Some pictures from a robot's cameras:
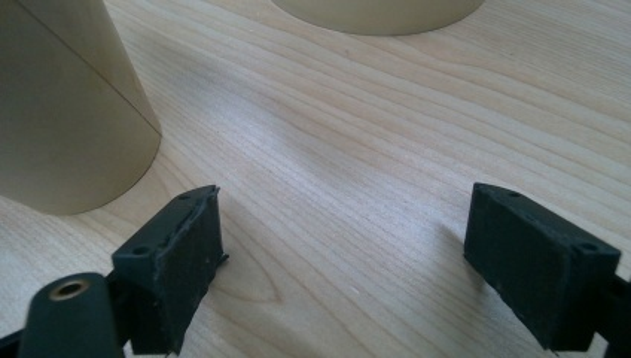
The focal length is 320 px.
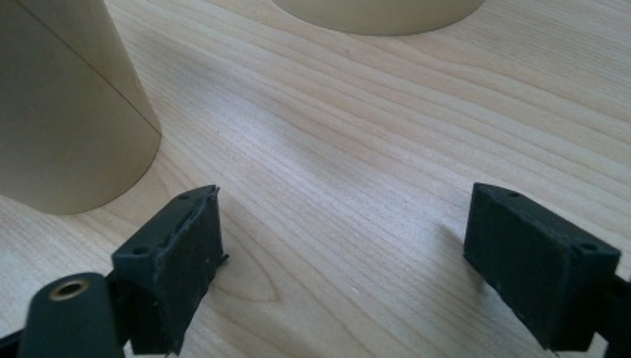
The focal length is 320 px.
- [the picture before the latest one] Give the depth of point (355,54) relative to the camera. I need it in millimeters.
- 147 mm.
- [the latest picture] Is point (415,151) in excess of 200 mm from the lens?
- No.
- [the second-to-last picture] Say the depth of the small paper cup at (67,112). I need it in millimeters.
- 79 mm.
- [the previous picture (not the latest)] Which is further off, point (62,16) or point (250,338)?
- Point (250,338).
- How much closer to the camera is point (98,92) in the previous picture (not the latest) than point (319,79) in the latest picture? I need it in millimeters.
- 55 mm.
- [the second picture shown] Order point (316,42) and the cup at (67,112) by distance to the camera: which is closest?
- The cup at (67,112).
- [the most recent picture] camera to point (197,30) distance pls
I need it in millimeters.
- 157 mm.
